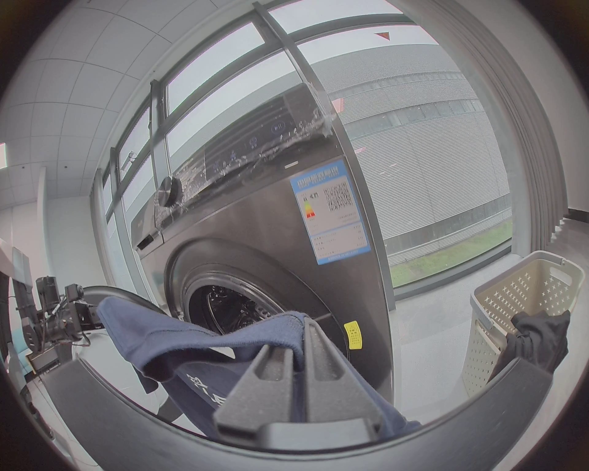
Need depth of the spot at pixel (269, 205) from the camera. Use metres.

0.200 m

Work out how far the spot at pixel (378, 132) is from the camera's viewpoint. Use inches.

29.4 in

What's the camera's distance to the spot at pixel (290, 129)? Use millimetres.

166 mm

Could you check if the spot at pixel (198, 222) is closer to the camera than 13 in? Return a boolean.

true

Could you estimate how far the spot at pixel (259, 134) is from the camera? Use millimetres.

182 mm

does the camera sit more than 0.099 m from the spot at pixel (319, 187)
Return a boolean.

true

